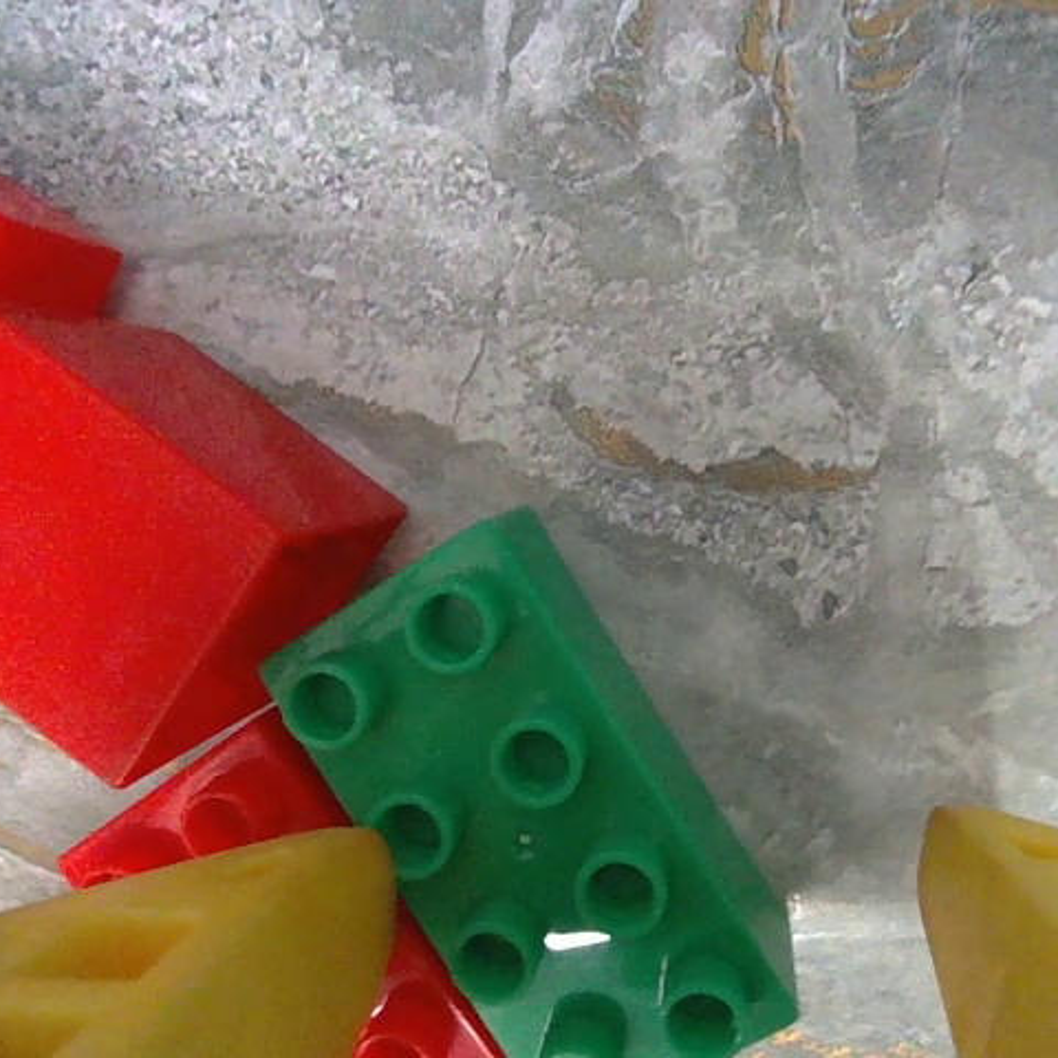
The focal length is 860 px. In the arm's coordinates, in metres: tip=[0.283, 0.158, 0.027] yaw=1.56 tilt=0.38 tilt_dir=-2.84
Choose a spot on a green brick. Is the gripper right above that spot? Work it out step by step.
Green brick: pixel (525, 770)
Going straight down, the gripper lands at: (647, 855)
Error right in the image ~ -0.012 m
Error up in the image ~ 0.011 m
Image right, in the arm's axes = (cos(yaw), sin(yaw)) = (cos(1.56), sin(1.56)) = (0.011, 1.000)
Image up, in the arm's axes = (-sin(yaw), cos(yaw)) = (-1.000, 0.011)
Move = error right * image right + error up * image up = -0.012 * (0.011, 1.000) + 0.011 * (-1.000, 0.011) = (-0.011, -0.012) m
Target = tip + move = (0.283, 0.158) + (-0.011, -0.012) = (0.272, 0.146) m
Length of the move = sqrt((-0.011)**2 + (-0.012)**2) = 0.016 m
Lined up (within 0.02 m)? 0.016 < 0.02, so yes
